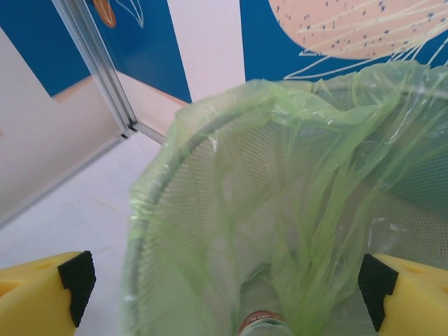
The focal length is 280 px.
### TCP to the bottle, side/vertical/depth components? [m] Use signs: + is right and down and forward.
0.040, 0.245, 0.167

